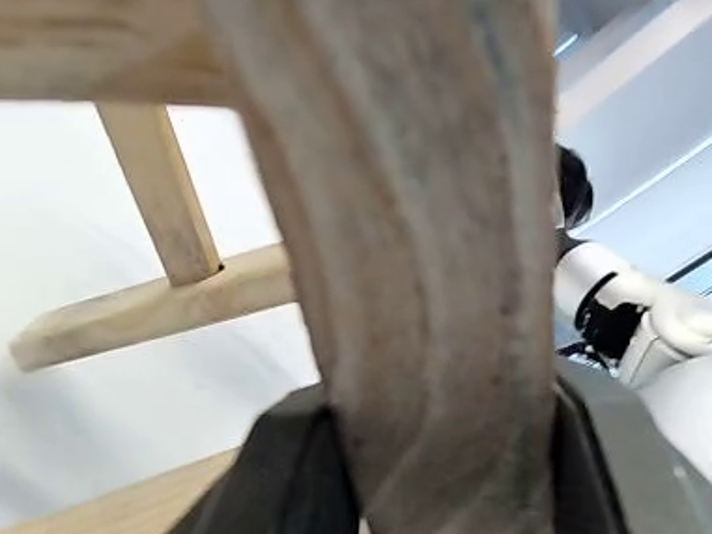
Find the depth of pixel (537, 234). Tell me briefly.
Maybe 6.5 centimetres.

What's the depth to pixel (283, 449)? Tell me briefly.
About 6.7 centimetres.

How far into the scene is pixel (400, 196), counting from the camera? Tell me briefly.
About 6.6 centimetres.

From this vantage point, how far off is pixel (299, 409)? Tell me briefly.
The depth is 7.3 centimetres.

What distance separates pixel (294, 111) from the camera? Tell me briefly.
Looks like 6.5 centimetres.

